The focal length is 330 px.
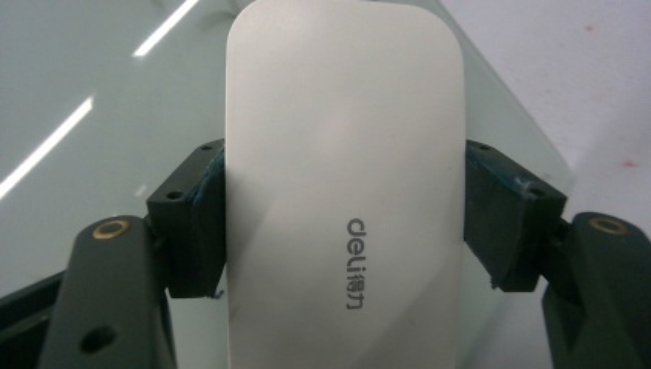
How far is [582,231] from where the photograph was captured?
0.205ft

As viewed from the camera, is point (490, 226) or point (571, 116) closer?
point (490, 226)

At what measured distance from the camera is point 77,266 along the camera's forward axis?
0.060 m

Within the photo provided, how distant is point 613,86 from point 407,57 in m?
0.157

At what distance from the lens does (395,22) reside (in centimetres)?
8.6

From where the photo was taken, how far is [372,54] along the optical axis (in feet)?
0.284

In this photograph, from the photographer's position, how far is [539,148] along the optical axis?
0.586ft

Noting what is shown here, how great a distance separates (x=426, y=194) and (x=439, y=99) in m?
0.026

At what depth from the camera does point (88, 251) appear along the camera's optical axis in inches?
2.53

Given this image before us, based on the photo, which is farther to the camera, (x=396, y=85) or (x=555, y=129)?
(x=555, y=129)

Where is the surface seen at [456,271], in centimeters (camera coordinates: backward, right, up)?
(-9.3, 3.7, -2.4)

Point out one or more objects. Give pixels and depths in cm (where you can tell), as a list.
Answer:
- eraser [346, 154]: 8.7 cm
- board [92, 85]

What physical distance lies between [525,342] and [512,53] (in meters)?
0.186

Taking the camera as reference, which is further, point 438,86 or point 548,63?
point 548,63

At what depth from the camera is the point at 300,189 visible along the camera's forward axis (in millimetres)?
87

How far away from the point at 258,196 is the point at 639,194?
16.2 cm

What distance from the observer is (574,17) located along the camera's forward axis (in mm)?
213

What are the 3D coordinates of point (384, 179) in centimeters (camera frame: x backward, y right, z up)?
(-8.8, 1.6, 0.2)
